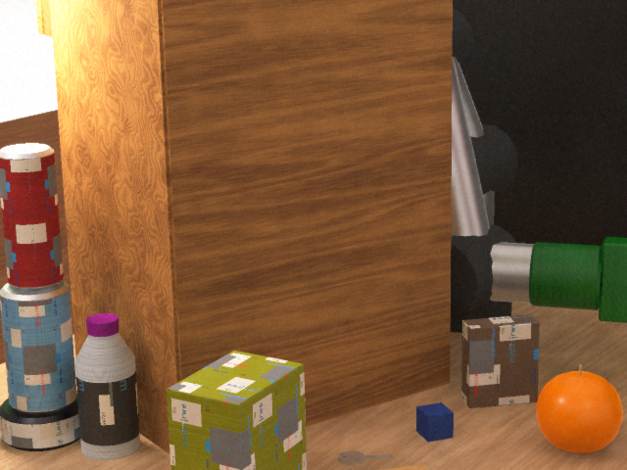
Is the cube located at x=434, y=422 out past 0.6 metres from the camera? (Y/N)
Y
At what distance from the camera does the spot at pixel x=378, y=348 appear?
1.41 metres
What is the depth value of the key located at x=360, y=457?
1.30 metres
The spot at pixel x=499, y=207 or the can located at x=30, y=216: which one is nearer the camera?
the can located at x=30, y=216
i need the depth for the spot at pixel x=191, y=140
1.23 metres
